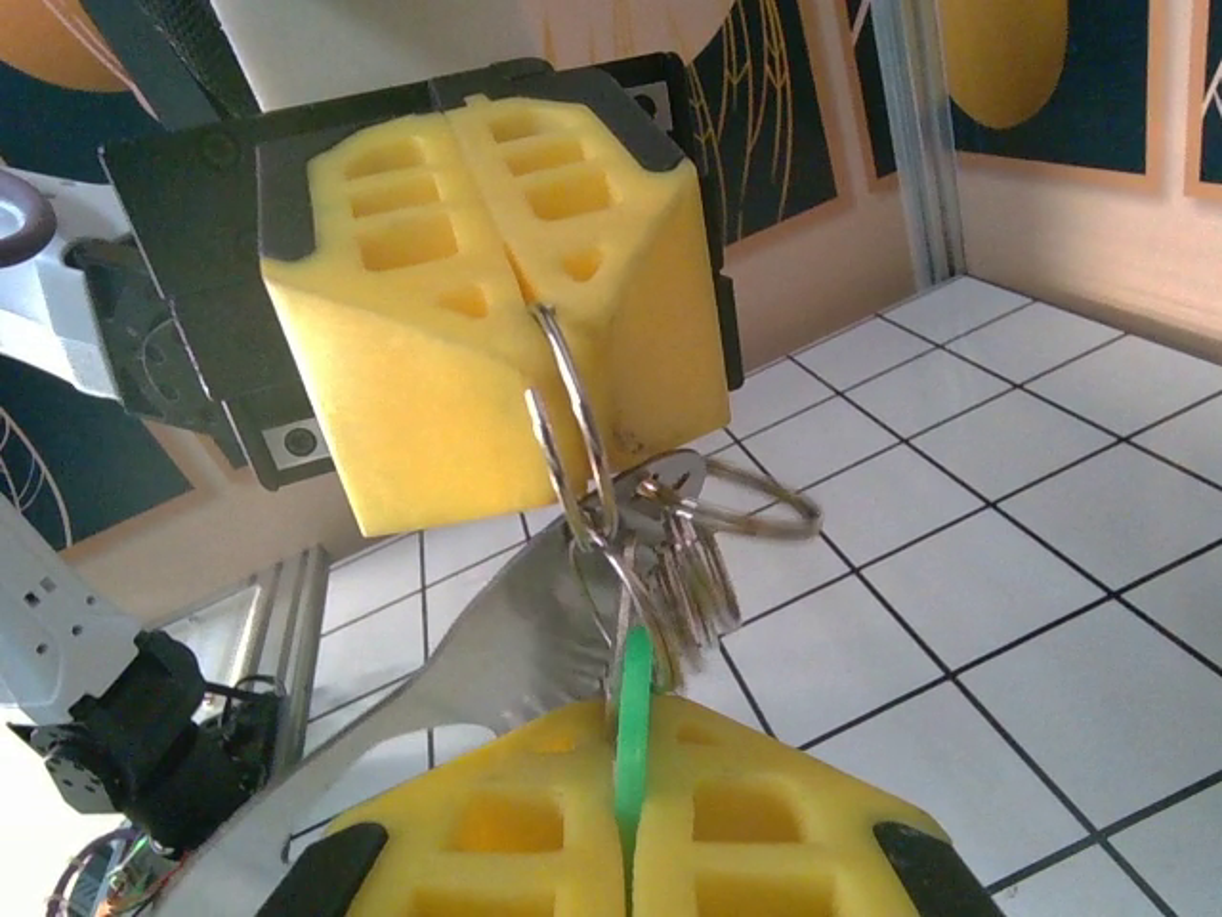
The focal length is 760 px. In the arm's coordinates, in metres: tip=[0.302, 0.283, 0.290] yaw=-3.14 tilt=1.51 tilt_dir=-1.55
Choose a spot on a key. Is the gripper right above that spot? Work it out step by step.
Key: pixel (636, 698)
Going straight down, the gripper lands at: (627, 744)
Offset right in the image ~ 0.006 m
Offset up in the image ~ -0.010 m, after correcting for the viewing angle (in raw pixels, the point is above the landing spot)
Image right, in the arm's axes = (cos(yaw), sin(yaw)) = (cos(-3.14), sin(-3.14)) = (-1.000, -0.002)
Image up, in the arm's axes = (-sin(yaw), cos(yaw)) = (0.002, -1.000)
Move = offset right * image right + offset up * image up = 0.006 * (-1.000, -0.002) + (-0.010) * (0.002, -1.000) = (-0.006, 0.010) m
New position = tip + move = (0.302, 0.283) + (-0.006, 0.010) = (0.296, 0.293) m
Length of the move = sqrt((-0.006)**2 + 0.010**2) = 0.012 m
Lined up (within 0.02 m)? 0.012 < 0.02, so yes
